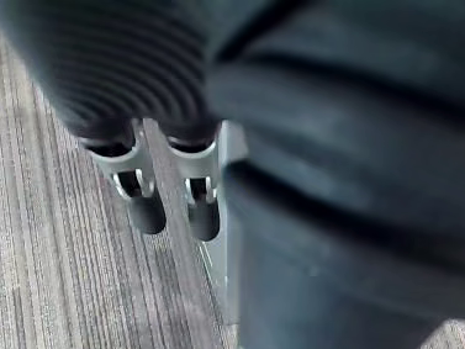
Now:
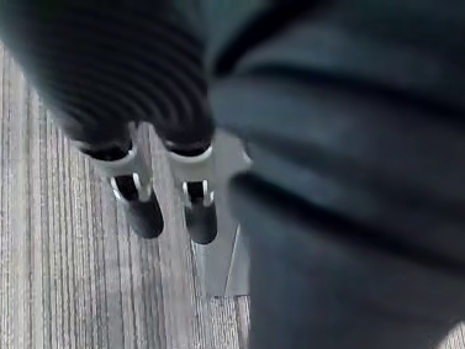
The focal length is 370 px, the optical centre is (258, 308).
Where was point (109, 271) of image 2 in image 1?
[137, 312]
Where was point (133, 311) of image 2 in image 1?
[164, 346]
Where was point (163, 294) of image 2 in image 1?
[188, 326]
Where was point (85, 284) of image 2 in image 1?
[118, 326]
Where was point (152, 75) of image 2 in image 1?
on the gripper
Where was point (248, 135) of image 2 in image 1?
on the gripper
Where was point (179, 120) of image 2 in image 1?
on the gripper
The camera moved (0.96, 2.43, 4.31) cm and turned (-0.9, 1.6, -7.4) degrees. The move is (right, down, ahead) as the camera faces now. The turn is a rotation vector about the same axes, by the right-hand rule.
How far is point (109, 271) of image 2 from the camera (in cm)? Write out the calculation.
Match in image 1: (137, 312)
Lens distortion: small
With the camera's turn undone = (137, 312) rotated by (0.9, -1.6, 7.4) degrees = (126, 290)
Parallax in y = 290 - 271 = 19 px
Pixels from centre = 290 - 308 = -18 px
Depth = (focal length * move down - pixels from centre * move ahead) / parallax = (370 * 2.43 - (-18) * 4.31) / 19 = (899.1 - (-77.58)) / 19 = 976.68 / 19 = 51.4 cm
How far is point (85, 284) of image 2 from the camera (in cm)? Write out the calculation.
Match in image 1: (118, 326)
Lens distortion: small
With the camera's turn undone = (118, 326) rotated by (0.9, -1.6, 7.4) degrees = (105, 301)
Parallax in x = 105 - 85 = 20 px
Pixels from centre = 105 - 258 = -153 px
Depth = (focal length * move right - pixels from centre * move ahead) / parallax = (370 * 0.96 - (-153) * 4.31) / 20 = (355.2 - (-659.43)) / 20 = 1014.63 / 20 = 50.7 cm
